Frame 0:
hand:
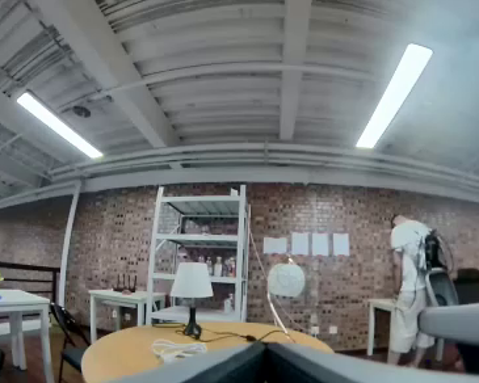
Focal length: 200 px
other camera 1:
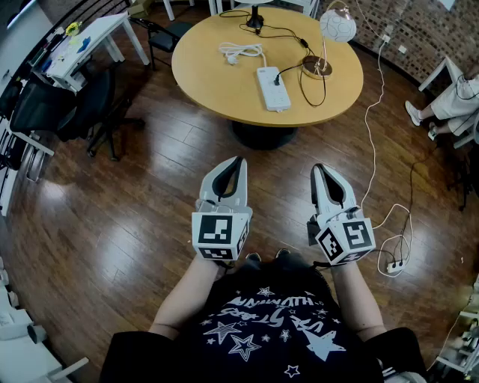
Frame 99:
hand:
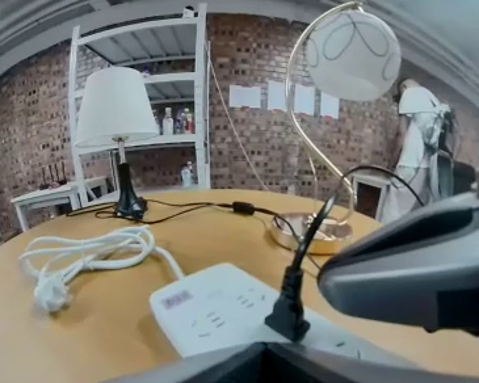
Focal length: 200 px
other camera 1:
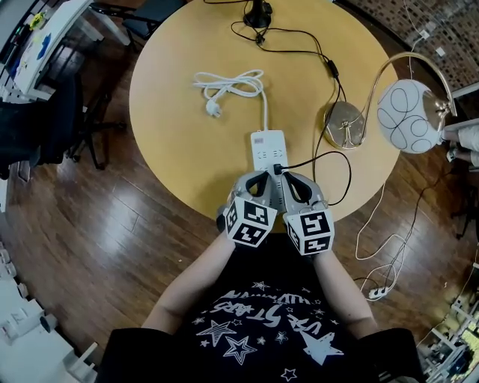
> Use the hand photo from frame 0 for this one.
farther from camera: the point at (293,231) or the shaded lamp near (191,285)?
point at (293,231)
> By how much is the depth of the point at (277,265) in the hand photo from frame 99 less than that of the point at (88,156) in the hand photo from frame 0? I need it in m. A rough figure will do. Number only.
2.2
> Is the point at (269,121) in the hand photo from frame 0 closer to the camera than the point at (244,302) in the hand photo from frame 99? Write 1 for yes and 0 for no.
0
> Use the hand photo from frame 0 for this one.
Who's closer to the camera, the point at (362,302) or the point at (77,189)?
point at (362,302)
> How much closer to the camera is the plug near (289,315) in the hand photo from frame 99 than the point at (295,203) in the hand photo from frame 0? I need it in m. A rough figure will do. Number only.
2.3
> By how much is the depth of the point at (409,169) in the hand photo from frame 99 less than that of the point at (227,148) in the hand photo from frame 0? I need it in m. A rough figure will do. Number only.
1.0
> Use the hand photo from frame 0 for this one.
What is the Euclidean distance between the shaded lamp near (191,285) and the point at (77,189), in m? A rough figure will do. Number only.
3.0
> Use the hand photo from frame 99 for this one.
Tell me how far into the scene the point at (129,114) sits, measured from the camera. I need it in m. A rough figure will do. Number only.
0.4
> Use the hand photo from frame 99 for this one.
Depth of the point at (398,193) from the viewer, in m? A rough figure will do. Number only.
1.3
